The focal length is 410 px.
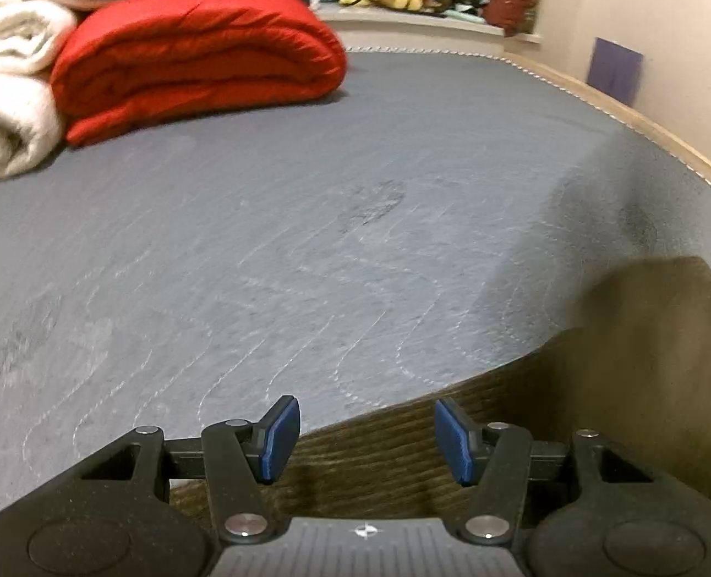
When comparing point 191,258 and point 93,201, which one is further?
point 93,201

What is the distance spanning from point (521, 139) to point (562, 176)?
0.14 metres

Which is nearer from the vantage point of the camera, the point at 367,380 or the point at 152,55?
the point at 367,380

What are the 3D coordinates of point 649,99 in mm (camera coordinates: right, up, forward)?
(1097, 738, 1145)

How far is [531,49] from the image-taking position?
1379mm

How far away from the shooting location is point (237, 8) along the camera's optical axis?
56.9 centimetres

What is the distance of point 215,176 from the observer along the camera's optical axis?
1.748 feet

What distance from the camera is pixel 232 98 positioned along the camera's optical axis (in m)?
0.70

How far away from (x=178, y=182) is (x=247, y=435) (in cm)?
50.9

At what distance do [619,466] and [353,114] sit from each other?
75.9 centimetres

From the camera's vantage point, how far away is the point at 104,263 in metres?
0.39

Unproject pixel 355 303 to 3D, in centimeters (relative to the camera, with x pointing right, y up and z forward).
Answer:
(0.0, -1.3, 36.9)

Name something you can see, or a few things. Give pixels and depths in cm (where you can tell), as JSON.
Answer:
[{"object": "grey bed cover", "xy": [270, 246], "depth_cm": 42.1}, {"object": "brown corduroy pants", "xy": [628, 379]}, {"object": "folded red quilt", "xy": [198, 54], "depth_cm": 60.4}]

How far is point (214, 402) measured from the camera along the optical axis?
0.932 feet

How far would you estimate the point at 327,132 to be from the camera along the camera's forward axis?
0.66 m

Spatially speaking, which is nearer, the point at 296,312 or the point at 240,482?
the point at 240,482

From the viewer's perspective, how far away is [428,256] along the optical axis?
0.42m

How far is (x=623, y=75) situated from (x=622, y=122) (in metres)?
0.36
